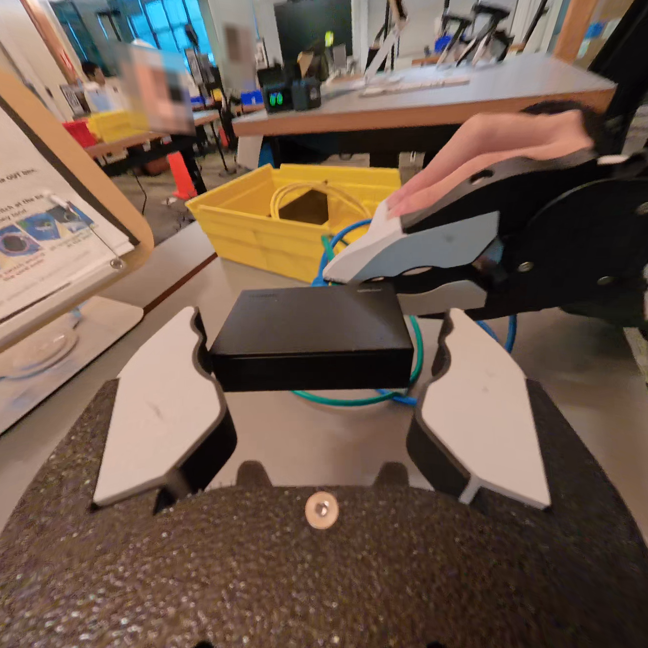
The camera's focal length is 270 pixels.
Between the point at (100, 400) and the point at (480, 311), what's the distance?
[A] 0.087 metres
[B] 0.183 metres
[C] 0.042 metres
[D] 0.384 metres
[B] 0.183 metres
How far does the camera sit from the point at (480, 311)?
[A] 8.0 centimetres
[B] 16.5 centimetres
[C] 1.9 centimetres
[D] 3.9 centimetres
[B] 16.5 centimetres
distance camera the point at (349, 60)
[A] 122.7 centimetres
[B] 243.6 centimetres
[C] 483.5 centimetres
[C] 483.5 centimetres
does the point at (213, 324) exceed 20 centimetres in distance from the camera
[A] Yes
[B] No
[A] Yes
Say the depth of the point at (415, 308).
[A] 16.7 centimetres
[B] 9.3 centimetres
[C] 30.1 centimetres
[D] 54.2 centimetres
[A] 16.7 centimetres
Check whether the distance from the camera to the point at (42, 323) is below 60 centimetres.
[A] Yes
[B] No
[A] Yes
